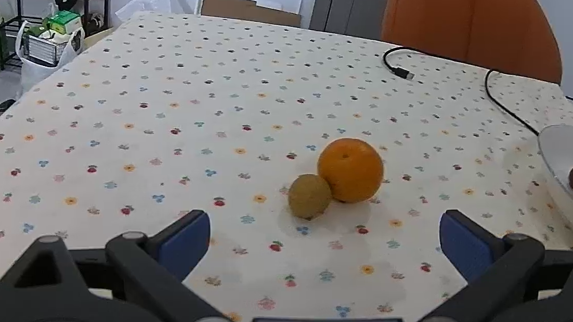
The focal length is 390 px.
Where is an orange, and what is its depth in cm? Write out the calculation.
Location: (349, 164)
Edges: (333, 141), (370, 197)
Apparent span = sqrt((370 - 333)**2 + (197 - 141)**2) = 67 px
Real span ~ 4.3 cm
Depth = focal length * real span / apparent span = 390 * 4.3 / 67 = 25.0 cm
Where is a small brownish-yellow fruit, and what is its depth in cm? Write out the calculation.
Location: (309, 197)
Edges: (309, 174), (309, 218)
Apparent span = 218 - 174 = 44 px
Real span ~ 2.6 cm
Depth = focal length * real span / apparent span = 390 * 2.6 / 44 = 23.0 cm
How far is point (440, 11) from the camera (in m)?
0.675
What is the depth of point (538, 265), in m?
0.082
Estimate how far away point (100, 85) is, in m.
0.297
